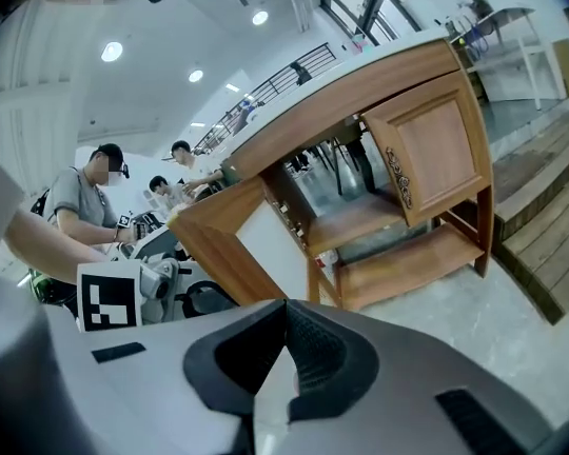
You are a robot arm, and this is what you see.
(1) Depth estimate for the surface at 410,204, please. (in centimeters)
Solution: 29.0 cm
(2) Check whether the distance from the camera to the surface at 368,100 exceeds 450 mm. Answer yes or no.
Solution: no
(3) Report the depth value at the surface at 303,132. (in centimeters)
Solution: 27.8 cm
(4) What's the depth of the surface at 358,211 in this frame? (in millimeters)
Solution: 459 mm
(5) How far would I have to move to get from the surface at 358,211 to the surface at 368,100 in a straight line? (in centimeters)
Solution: 30.9 cm
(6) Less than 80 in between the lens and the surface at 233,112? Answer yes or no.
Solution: no
